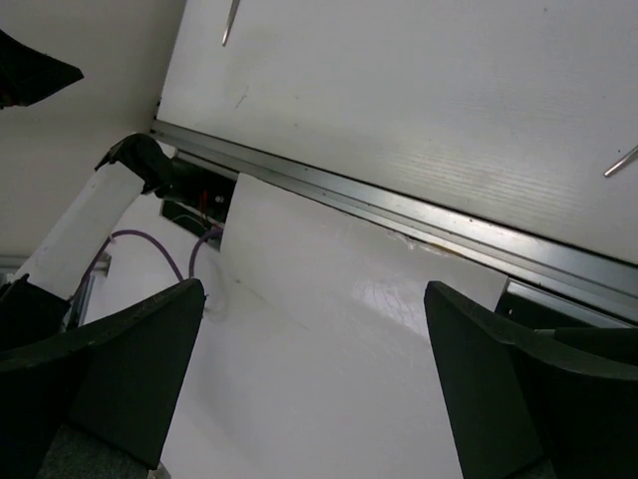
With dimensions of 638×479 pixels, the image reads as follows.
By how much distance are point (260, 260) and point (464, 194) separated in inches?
11.42

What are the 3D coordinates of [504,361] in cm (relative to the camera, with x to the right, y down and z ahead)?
(3.8, 2.6, 8.2)

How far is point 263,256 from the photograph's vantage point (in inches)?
21.46

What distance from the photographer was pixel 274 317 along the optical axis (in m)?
0.523

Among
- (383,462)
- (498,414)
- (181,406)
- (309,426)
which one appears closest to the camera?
(498,414)

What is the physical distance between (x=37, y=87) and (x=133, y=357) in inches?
19.18

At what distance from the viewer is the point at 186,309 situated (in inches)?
5.24

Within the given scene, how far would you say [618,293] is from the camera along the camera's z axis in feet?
0.991

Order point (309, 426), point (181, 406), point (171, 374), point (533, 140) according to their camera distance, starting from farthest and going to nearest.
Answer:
point (181, 406), point (309, 426), point (533, 140), point (171, 374)

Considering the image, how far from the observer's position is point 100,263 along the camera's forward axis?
0.874 metres

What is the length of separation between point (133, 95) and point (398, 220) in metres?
0.669

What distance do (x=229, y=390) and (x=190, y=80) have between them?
1.794 ft

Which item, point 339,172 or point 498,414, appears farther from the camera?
point 339,172

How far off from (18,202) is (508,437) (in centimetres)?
90.5

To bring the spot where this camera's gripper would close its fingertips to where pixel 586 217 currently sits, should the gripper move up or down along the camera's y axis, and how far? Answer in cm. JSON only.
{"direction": "up", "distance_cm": 3.5}

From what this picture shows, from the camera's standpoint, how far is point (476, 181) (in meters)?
0.379

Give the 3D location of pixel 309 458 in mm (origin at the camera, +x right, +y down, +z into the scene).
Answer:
(-22, 267, 468)

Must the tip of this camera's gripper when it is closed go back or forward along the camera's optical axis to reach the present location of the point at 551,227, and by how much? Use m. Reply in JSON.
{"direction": "forward", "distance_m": 0.186}

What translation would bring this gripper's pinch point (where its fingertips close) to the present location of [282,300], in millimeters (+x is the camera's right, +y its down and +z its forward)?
(-54, 65, 366)

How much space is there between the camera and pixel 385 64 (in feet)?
1.489

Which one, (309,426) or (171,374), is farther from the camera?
(309,426)

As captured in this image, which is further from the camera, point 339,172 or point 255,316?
point 255,316

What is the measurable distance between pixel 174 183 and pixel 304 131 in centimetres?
23.4

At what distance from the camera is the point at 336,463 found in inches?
17.44

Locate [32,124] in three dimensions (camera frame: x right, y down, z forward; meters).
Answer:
(-0.538, -0.204, 0.704)

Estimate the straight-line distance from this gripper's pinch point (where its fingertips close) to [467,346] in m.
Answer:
0.063

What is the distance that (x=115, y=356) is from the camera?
89mm
